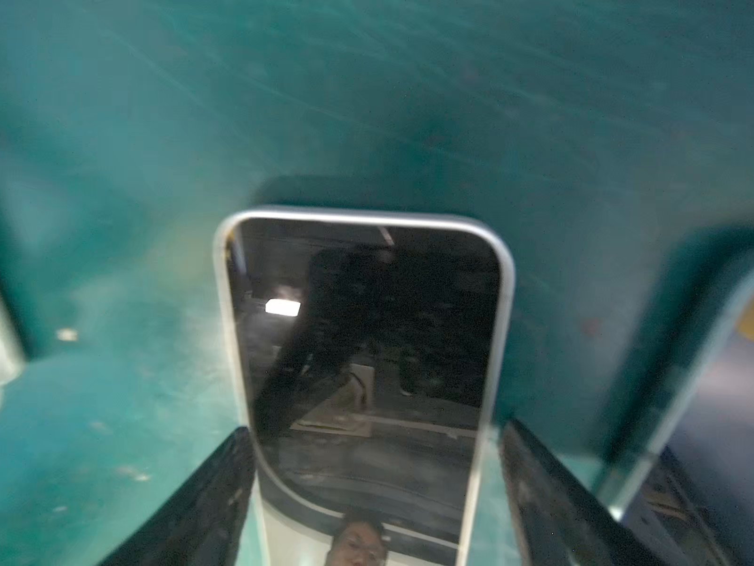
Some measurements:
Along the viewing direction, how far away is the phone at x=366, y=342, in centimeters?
8.8
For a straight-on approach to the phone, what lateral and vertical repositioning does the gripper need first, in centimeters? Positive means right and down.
(-0.1, -3.3)
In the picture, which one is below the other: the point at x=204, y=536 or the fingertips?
the point at x=204, y=536
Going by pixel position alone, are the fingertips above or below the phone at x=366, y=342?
below
